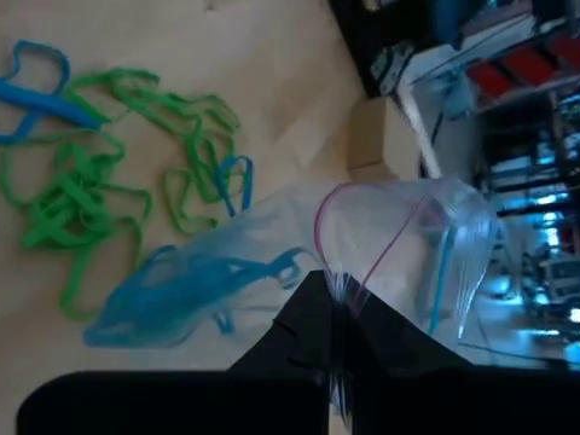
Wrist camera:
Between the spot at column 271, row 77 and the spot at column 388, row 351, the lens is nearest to the spot at column 388, row 351.
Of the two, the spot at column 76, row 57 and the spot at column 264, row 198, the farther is the spot at column 264, row 198.
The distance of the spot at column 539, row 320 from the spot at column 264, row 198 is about 4657 mm.
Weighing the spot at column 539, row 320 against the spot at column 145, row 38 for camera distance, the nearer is the spot at column 145, row 38.
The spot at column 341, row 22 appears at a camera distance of 548 mm.
